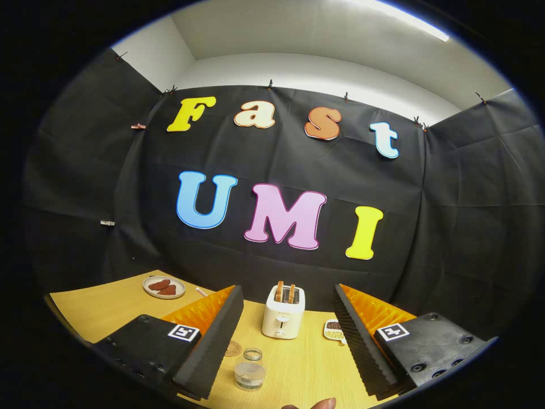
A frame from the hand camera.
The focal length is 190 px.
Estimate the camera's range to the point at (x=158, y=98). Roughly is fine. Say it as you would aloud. One hundred five centimetres
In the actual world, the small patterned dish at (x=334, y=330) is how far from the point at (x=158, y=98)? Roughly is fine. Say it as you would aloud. Two hundred centimetres
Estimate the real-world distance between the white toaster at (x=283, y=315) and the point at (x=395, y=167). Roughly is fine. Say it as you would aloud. Ninety-four centimetres
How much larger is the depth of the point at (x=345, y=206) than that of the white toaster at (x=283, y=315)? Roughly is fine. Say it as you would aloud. Thirty-seven centimetres
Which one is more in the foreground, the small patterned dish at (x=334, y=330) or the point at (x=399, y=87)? The small patterned dish at (x=334, y=330)
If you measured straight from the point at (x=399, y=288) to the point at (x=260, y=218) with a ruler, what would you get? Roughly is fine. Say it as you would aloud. Eighty-four centimetres
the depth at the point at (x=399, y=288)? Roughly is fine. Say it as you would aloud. Seventy-one centimetres
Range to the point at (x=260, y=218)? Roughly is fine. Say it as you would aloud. Eighty-two centimetres
